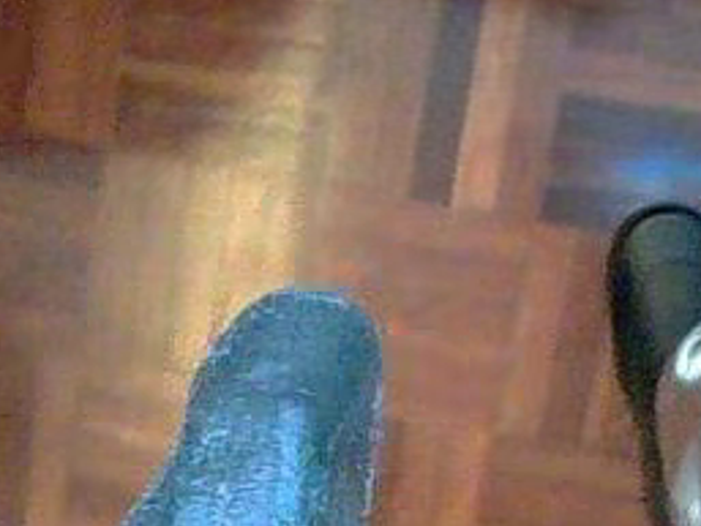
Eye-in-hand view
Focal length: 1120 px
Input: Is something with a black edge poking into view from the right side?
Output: Yes, a black-edged object is there.
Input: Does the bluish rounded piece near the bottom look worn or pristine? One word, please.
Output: Worn
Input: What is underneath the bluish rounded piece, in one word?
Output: Floor
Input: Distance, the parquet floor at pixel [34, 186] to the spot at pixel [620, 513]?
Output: 0.411 m
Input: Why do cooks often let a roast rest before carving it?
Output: Resting helps the meat hold on to its juices when it's cut.
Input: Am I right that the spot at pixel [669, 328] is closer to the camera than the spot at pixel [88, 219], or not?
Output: yes
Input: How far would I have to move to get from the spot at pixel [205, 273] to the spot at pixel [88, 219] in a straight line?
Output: 0.079 m
